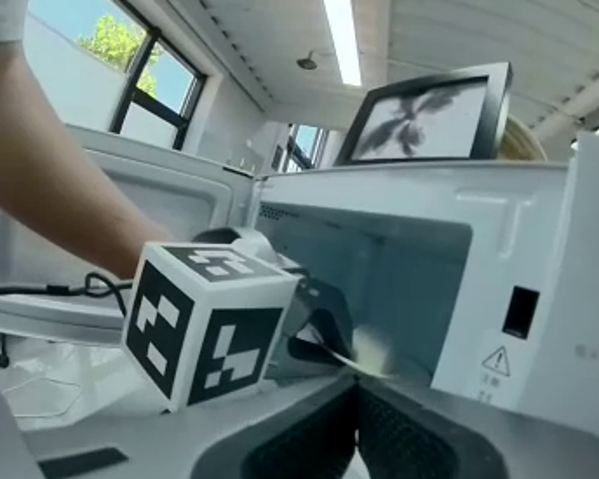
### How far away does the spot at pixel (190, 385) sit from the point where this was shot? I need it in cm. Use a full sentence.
The depth at the spot at pixel (190, 385) is 11 centimeters.

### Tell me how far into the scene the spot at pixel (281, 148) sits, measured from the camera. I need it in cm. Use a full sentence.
The depth of the spot at pixel (281, 148) is 413 centimeters.

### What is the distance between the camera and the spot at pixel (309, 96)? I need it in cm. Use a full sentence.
From where the picture was taken, the spot at pixel (309, 96) is about 352 centimeters away.

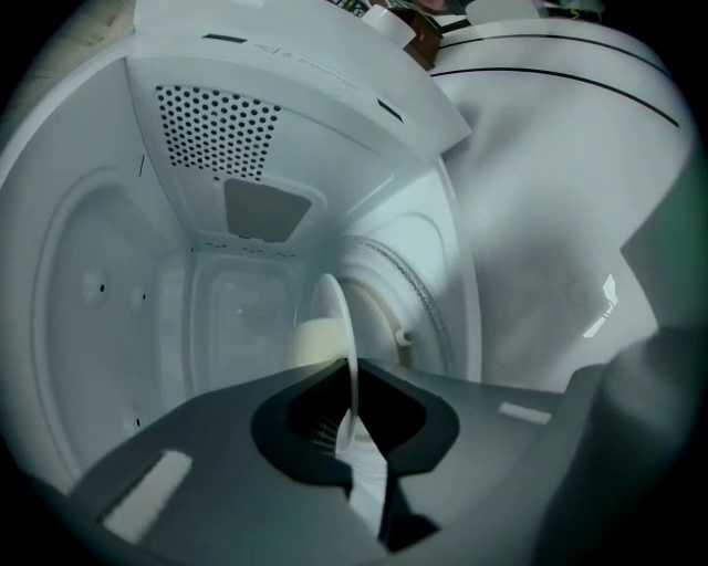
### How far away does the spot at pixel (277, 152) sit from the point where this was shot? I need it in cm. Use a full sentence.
The depth at the spot at pixel (277, 152) is 8 centimeters.

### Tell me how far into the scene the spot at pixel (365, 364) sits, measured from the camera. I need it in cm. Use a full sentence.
The depth of the spot at pixel (365, 364) is 10 centimeters.

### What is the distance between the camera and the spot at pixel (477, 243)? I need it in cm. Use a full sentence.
From where the picture was taken, the spot at pixel (477, 243) is about 11 centimeters away.

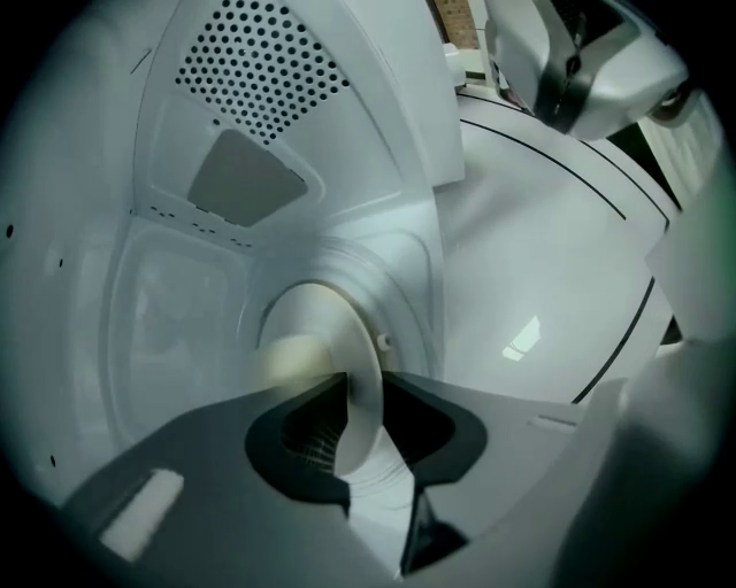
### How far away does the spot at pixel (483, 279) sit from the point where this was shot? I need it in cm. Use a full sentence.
The depth at the spot at pixel (483, 279) is 13 centimeters.

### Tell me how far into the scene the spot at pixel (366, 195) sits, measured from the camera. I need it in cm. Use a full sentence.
The depth of the spot at pixel (366, 195) is 12 centimeters.

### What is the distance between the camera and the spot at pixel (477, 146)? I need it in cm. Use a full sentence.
From where the picture was taken, the spot at pixel (477, 146) is about 16 centimeters away.

